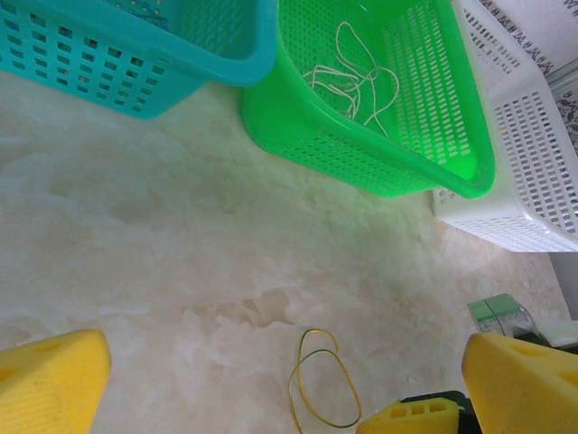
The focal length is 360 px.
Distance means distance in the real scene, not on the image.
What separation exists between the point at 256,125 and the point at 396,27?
12.54 inches

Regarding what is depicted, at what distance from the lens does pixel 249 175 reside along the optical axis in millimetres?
290

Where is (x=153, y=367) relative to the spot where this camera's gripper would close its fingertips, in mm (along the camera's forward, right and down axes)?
(108, -74, 50)

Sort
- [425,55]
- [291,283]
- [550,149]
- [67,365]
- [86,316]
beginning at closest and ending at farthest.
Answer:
[67,365] → [86,316] → [291,283] → [425,55] → [550,149]

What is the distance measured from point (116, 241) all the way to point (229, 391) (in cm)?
11.6

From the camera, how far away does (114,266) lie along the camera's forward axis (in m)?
0.208

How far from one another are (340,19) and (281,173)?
0.270 m

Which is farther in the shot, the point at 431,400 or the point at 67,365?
the point at 431,400

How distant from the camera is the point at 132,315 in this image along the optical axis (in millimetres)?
205

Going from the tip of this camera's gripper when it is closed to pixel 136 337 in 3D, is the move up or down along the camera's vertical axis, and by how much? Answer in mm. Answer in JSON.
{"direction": "down", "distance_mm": 33}

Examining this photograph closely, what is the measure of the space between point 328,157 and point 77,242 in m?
0.190

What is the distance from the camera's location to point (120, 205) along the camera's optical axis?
0.728 feet

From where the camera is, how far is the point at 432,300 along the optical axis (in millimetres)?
374

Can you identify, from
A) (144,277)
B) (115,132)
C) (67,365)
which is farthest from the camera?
(115,132)

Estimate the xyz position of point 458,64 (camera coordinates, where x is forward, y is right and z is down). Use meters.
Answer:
(0.395, 0.197, -0.174)

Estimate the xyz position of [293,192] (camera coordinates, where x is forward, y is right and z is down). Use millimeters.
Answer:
(312, 9, -24)

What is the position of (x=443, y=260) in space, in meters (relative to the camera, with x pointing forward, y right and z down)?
(0.413, 0.188, 0.048)

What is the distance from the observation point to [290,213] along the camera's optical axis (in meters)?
0.301

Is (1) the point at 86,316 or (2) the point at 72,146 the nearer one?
(1) the point at 86,316

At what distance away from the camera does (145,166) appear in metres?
0.240

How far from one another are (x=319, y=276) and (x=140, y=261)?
143 millimetres

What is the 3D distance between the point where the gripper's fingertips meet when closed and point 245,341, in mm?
155

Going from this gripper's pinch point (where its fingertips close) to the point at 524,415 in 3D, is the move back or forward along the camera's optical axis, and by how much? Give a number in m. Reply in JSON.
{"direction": "back", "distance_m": 0.022}

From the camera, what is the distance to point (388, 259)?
0.356 metres

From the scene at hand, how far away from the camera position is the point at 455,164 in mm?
355

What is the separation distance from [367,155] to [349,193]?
8.1cm

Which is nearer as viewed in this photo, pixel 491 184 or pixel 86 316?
pixel 86 316
